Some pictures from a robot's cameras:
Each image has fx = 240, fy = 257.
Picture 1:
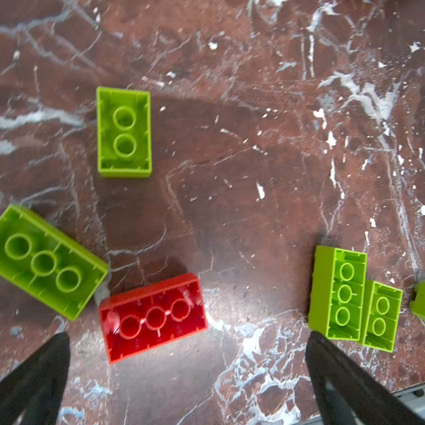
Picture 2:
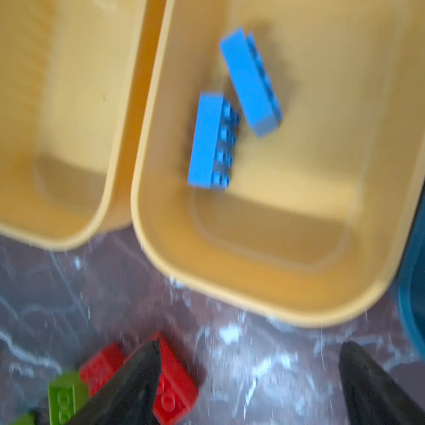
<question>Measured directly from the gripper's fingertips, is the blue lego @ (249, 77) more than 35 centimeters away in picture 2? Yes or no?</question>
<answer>no</answer>
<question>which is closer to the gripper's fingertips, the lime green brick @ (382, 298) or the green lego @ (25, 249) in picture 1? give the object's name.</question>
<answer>the green lego</answer>
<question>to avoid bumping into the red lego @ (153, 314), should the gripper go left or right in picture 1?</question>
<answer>right</answer>
